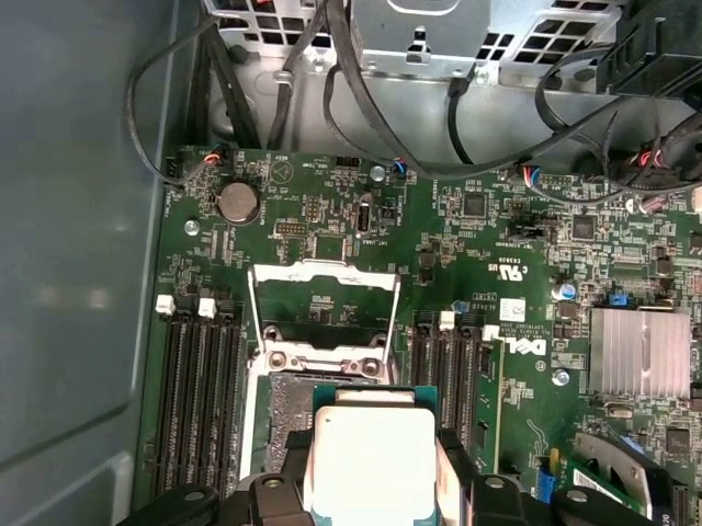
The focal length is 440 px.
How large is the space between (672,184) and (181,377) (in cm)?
27.2

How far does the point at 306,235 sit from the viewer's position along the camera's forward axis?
8.91 inches

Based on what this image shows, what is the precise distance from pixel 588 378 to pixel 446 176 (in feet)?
0.41

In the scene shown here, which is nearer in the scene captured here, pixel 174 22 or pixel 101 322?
pixel 101 322

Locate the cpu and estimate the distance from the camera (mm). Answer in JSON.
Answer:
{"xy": [369, 455], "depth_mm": 128}

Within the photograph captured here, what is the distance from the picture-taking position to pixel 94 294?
0.581 feet

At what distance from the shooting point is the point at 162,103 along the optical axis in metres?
0.22

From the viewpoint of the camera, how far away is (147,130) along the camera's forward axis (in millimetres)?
209

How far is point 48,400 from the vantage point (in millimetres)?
153

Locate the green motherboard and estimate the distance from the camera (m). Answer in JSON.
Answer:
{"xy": [330, 213], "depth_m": 0.228}

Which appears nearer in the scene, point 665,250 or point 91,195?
point 91,195

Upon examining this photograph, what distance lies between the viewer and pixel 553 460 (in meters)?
0.21

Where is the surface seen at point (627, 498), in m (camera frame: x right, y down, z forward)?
(0.102, 0.085, 0.158)

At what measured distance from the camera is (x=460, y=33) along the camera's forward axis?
0.15 meters

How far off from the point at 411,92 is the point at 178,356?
0.19 m

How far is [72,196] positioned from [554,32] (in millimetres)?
229

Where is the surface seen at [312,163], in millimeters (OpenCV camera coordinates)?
(-19, -55, 230)

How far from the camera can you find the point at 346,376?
8.49 inches

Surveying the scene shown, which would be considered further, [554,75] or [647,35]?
[554,75]
